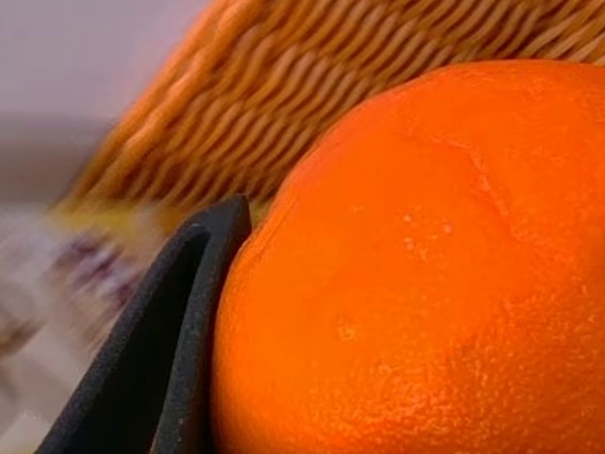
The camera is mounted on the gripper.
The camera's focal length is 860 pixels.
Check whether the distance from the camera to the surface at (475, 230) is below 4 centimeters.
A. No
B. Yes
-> A
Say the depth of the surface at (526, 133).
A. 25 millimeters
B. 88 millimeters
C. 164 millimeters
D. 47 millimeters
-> B
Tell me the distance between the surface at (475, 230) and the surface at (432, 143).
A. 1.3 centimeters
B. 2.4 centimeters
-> A
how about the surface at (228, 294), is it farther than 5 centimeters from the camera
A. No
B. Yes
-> B
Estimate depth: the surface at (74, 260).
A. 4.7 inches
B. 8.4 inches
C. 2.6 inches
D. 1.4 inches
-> B
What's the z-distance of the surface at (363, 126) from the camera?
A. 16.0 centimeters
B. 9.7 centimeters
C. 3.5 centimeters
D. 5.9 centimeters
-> B
